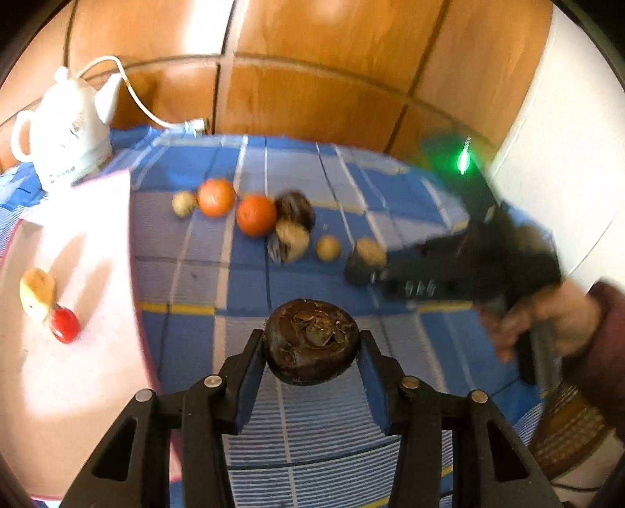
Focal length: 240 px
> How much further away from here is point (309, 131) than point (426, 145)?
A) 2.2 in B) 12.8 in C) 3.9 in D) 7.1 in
B)
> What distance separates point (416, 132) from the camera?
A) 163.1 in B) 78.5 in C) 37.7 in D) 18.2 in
D)
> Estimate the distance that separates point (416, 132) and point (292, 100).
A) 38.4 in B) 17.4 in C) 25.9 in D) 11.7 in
D)
